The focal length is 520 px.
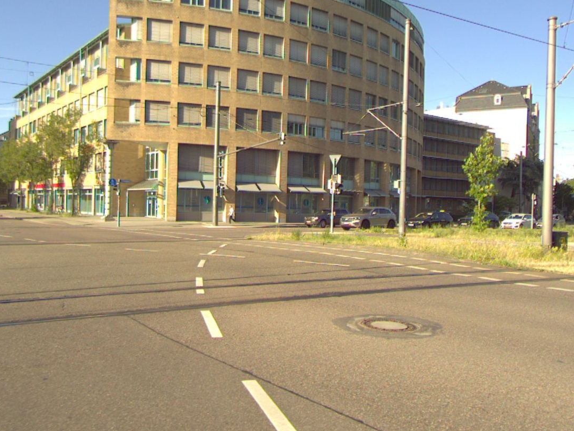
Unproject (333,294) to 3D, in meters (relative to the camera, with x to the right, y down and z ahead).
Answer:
(0.73, 1.23, 8.69)

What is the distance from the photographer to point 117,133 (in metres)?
44.5

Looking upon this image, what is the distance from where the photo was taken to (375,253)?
612 inches

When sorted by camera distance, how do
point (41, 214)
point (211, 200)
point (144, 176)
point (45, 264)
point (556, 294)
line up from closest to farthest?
1. point (556, 294)
2. point (45, 264)
3. point (211, 200)
4. point (41, 214)
5. point (144, 176)

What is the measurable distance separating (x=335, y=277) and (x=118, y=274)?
4241 mm

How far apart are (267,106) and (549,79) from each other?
35275 mm

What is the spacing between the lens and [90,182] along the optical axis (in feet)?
192

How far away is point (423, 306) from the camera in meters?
7.87

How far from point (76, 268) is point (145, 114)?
37.6 m

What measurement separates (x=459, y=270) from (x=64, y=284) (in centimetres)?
878

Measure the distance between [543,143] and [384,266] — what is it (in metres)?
7.74

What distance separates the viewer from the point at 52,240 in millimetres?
17559

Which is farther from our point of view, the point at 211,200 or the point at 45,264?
the point at 211,200

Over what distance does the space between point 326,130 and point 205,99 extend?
537 inches

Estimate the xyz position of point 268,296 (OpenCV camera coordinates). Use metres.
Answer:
(-0.30, 1.23, 8.28)

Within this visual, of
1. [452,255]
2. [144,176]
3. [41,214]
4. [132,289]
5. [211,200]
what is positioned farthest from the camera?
[144,176]

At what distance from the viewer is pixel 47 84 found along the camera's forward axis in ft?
247

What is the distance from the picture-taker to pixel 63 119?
171 feet

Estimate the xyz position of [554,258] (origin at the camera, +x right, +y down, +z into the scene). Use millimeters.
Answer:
(7563, 1171, 15697)

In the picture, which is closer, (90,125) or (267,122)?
(90,125)

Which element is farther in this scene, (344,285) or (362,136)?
(362,136)

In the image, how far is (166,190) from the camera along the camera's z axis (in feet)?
151

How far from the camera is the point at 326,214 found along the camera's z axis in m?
46.5
